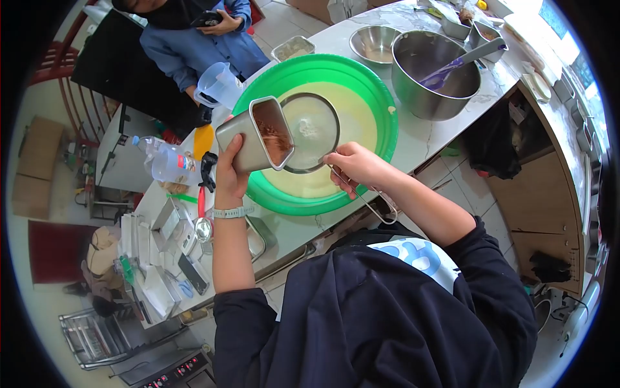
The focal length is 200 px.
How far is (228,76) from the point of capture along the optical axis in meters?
0.468

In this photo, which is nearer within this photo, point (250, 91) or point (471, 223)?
point (471, 223)

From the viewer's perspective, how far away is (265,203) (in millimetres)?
393

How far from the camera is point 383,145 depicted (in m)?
0.363

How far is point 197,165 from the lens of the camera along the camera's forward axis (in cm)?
58.9

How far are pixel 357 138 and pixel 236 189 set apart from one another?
0.278 metres

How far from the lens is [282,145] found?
0.373m

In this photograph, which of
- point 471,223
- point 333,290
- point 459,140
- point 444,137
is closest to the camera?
point 333,290

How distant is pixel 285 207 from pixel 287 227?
0.502ft

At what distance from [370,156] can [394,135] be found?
0.106 metres

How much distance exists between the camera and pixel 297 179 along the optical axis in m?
0.457

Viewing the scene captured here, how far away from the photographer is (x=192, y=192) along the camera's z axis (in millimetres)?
616

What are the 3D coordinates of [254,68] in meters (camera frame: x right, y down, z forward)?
(-0.227, -0.528, 0.663)

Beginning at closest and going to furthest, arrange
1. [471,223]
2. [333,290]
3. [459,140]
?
[333,290] → [471,223] → [459,140]

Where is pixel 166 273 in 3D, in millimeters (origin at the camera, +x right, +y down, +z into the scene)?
(-616, 324, 646)

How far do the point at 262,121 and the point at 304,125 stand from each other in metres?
0.109

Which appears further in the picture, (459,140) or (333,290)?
(459,140)

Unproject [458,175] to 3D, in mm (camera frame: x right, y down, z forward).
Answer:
(978, -149, 1033)

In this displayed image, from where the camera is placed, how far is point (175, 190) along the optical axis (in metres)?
0.607

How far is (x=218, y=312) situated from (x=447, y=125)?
2.202ft

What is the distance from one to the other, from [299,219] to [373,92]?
0.358 m

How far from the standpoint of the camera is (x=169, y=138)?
1454 millimetres

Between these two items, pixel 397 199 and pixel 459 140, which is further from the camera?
pixel 459 140
